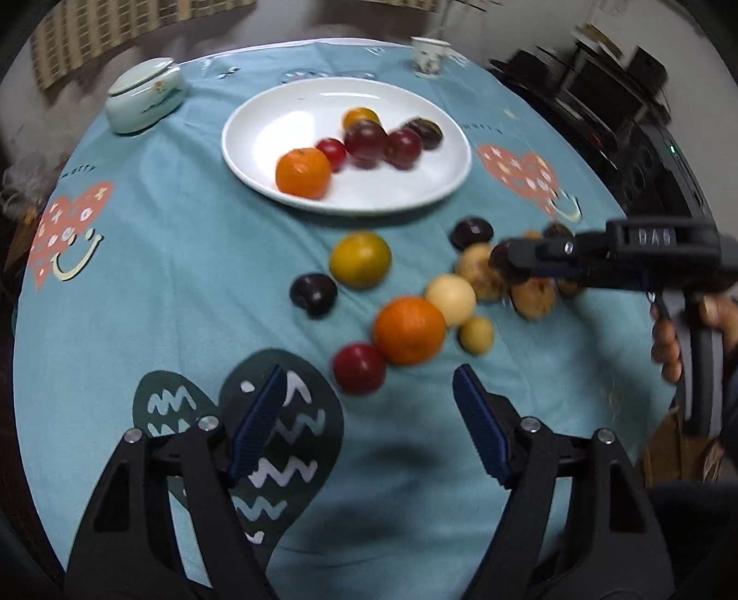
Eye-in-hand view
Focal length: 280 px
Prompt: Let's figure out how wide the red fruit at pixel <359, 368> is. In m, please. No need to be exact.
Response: 0.03 m

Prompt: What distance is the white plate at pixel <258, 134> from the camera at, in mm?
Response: 255 mm

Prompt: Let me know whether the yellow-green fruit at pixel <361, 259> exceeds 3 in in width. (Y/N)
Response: N

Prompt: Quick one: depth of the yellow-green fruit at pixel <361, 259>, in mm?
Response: 179 mm

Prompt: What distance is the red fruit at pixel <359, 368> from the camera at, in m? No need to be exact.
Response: 0.16 m

